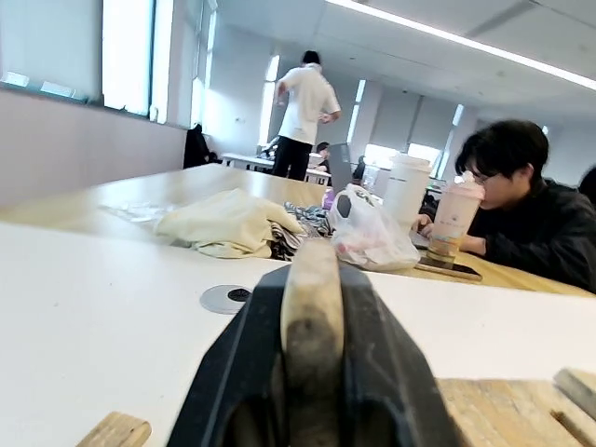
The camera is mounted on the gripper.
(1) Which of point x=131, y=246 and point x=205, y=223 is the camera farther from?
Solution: point x=205, y=223
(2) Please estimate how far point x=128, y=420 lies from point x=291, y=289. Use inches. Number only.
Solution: 6.0
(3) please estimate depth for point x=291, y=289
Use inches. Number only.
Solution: 2.5
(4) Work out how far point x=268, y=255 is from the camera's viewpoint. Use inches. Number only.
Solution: 16.4
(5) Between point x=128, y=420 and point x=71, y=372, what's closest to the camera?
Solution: point x=128, y=420
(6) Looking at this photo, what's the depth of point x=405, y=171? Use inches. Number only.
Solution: 24.6
